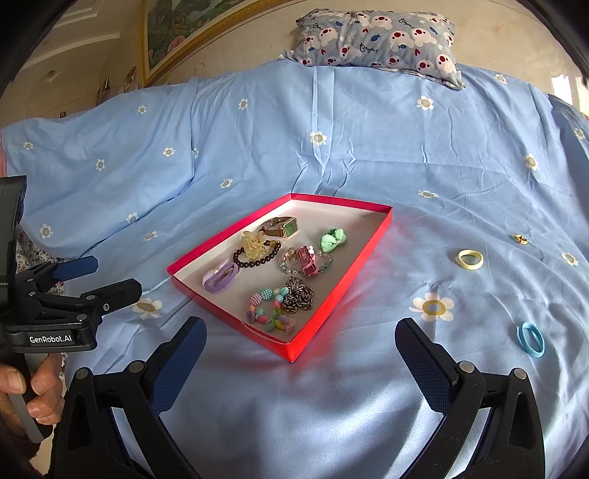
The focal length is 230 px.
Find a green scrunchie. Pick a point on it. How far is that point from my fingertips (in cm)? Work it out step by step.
Where the fingertips would meet: pixel (301, 315), depth ≈ 12.9 cm
Green scrunchie: pixel (334, 237), depth ≈ 30.4 cm
Forward = object depth − fingertip depth = 30.4 − 12.9 = 17.5 cm
Right of the fingertips ≈ 4.7 cm
Down from the fingertips ≈ -5.8 cm
Distance = √(forward² + right² + down²) = √(17.5² + 4.7² + (-5.8)²) = 19.0 cm
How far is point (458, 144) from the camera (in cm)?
40.6
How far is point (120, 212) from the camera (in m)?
0.564
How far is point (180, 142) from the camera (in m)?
0.760
